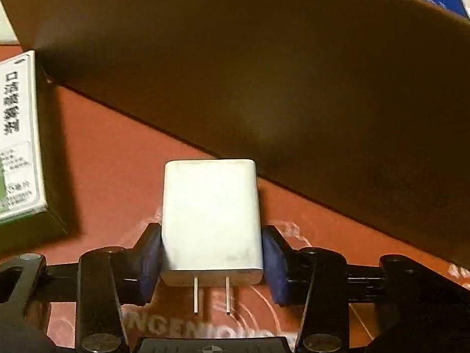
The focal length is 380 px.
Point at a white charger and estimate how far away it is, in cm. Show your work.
Pixel: (211, 210)
Edges: (210, 160), (212, 286)
Size in the image = sqrt((212 - 210)^2 + (286 - 160)^2) = 126 px
True size: about 4.8 cm
Depth = focal length * true size / size in the image = 380 * 4.8 / 126 = 14.5 cm
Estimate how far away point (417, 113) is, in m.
0.104
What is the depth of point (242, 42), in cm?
12.3
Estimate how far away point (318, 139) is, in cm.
14.1
